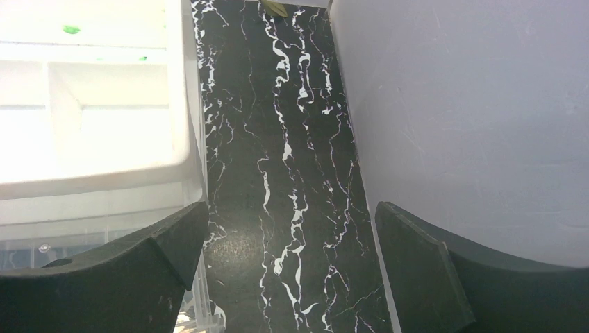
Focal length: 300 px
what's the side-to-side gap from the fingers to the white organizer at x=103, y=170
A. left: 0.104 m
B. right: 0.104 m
A
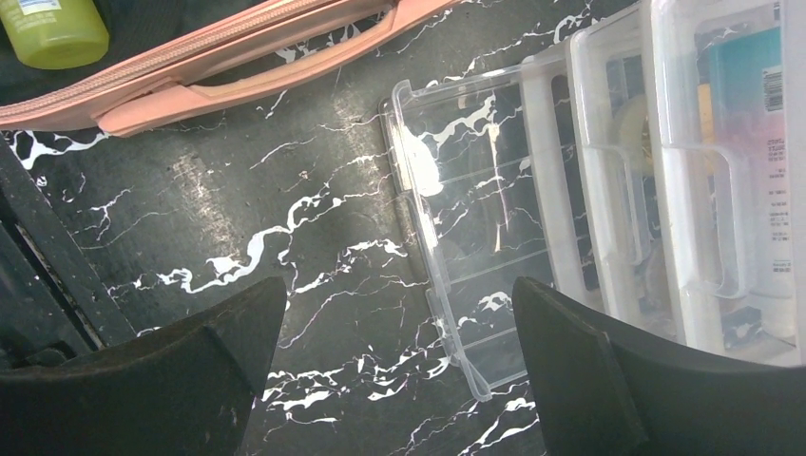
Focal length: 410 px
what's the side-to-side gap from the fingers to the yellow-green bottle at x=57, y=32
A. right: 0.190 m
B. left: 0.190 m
B
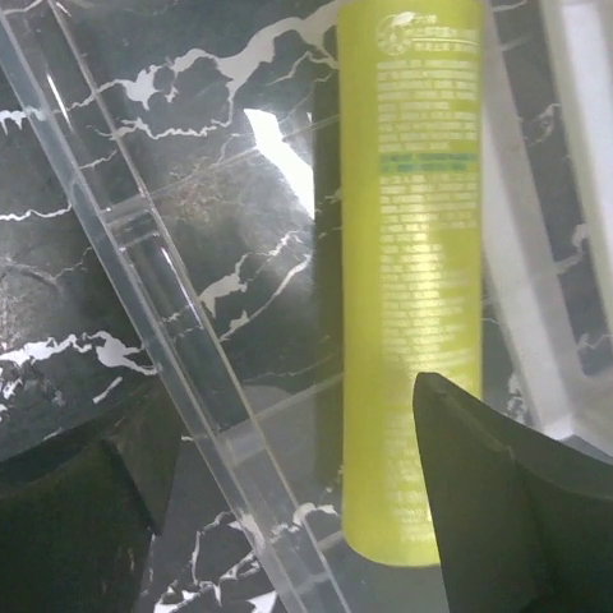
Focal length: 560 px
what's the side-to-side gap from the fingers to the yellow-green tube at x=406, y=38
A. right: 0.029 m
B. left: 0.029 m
A
